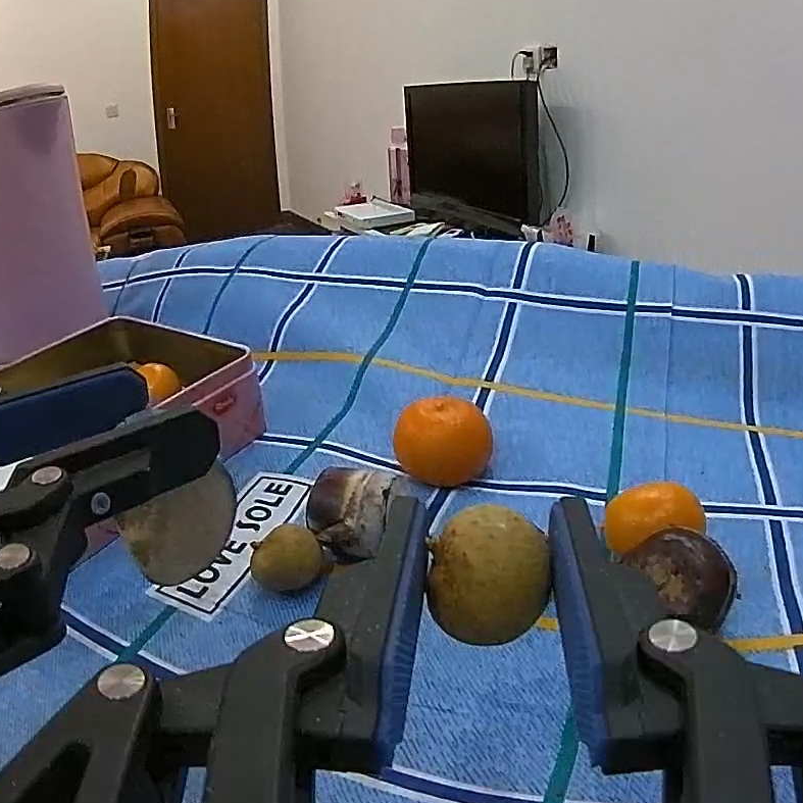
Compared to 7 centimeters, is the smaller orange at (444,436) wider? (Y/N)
N
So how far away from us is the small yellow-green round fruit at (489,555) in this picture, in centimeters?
Depth: 10.8 centimeters.
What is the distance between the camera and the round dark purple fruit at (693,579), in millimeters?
The camera is 189 millimeters from the round dark purple fruit at (693,579).
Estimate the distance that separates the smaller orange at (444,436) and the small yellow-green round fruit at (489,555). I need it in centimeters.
Close to 17.6 centimeters.
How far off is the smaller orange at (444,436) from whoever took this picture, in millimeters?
283 millimeters, roughly.
